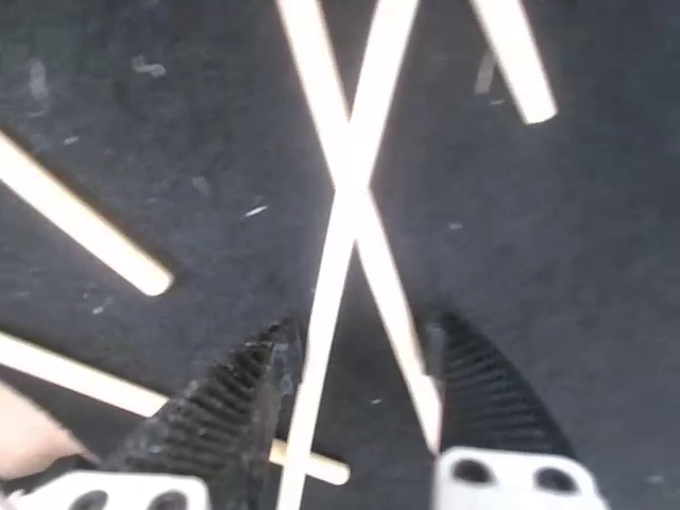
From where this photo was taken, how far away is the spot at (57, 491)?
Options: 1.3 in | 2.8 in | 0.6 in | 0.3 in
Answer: 2.8 in
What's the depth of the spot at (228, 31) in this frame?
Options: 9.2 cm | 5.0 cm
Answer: 9.2 cm
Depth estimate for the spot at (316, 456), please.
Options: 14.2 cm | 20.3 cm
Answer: 14.2 cm
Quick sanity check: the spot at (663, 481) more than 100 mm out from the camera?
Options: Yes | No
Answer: Yes
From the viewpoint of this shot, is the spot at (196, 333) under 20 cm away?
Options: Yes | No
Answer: Yes
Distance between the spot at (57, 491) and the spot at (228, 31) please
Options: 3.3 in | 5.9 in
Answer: 3.3 in
